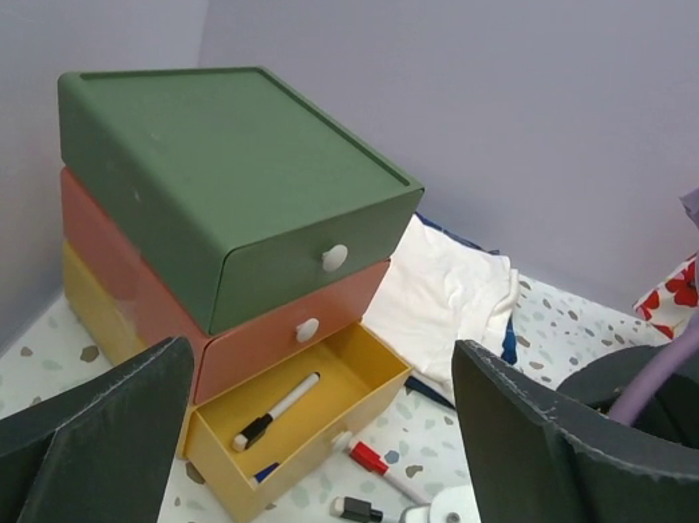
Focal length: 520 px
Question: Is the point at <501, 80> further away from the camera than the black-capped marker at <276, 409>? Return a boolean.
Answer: true

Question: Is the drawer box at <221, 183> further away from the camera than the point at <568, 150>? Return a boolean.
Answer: false

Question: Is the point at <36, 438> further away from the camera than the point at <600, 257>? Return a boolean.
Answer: false

